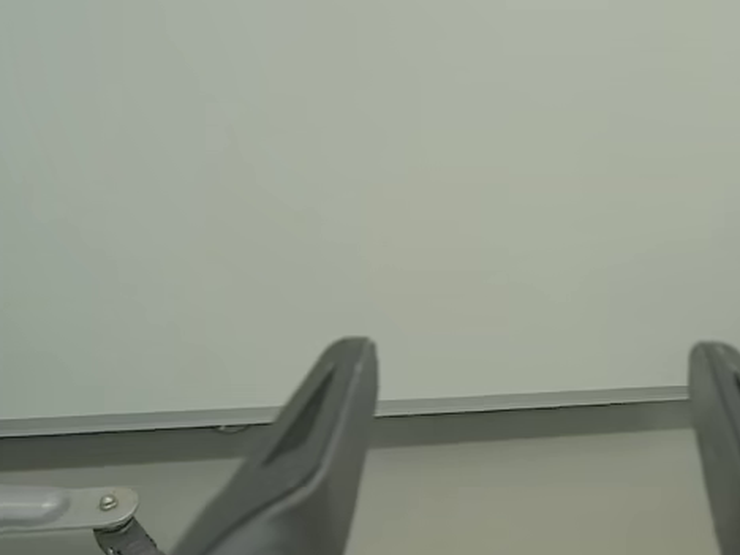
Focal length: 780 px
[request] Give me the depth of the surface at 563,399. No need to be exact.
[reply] Maybe 84 centimeters.
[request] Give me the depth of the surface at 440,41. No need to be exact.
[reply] Maybe 67 centimeters.
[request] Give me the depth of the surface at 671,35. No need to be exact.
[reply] Maybe 67 centimeters.
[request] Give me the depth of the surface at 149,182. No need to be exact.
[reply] Maybe 71 centimeters.
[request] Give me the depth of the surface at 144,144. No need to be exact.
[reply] Maybe 70 centimeters.
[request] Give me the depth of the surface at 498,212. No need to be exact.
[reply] Maybe 74 centimeters.
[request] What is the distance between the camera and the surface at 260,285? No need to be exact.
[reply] It's about 76 centimeters away.
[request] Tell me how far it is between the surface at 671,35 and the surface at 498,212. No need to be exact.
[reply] Roughly 22 centimeters.
